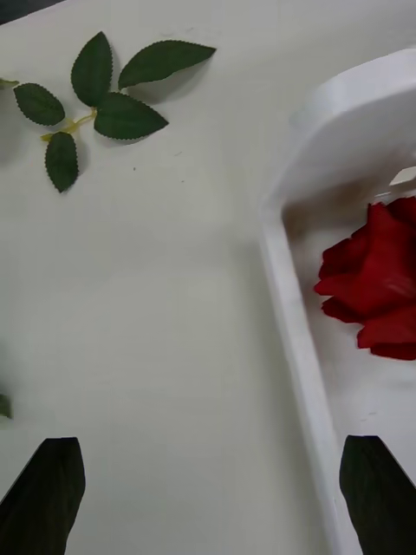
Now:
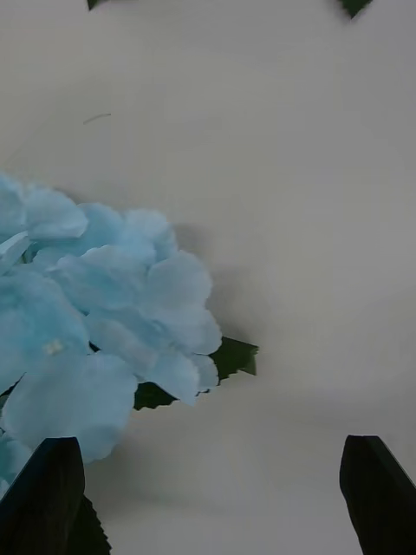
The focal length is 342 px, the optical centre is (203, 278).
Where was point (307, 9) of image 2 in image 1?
[38, 186]
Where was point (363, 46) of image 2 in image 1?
[67, 206]
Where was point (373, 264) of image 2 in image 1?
[76, 342]
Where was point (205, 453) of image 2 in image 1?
out of view
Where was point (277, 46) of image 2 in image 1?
[23, 205]
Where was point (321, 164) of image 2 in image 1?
[45, 274]
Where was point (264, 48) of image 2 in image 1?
[17, 205]
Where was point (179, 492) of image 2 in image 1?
out of view
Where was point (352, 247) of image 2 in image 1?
[63, 329]
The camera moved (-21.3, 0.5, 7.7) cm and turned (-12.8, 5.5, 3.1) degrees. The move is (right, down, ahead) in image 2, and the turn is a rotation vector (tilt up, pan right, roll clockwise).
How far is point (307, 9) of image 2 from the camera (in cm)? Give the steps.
In image 1: (38, 186)
Lens distortion: small
Corrected for the turn = (38, 186) rotated by (12.8, -5.5, -3.1) degrees = (-30, 101)
Disparity in x = -30 − 307 = -337 px
Pixels from centre = -30 − 203 = -233 px
Depth = (focal length × move right − pixels from centre × move ahead) ÷ disparity = (342 × (-21.3) − (-233) × 7.7) ÷ (-337) = (-7284.6 − (-1794.1)) ÷ (-337) = -5490.5 ÷ (-337) = 16.3 cm
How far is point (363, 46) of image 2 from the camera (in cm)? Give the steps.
In image 1: (67, 206)
Lens distortion: small
Corrected for the turn = (67, 206) rotated by (12.8, -5.5, -3.1) degrees = (8, 125)
Disparity in x = 8 − 363 = -355 px
Pixels from centre = 8 − 203 = -195 px
Depth = (focal length × move right − pixels from centre × move ahead) ÷ disparity = (342 × (-21.3) − (-195) × 7.7) ÷ (-355) = (-7284.6 − (-1501.5)) ÷ (-355) = -5783.1 ÷ (-355) = 16.3 cm
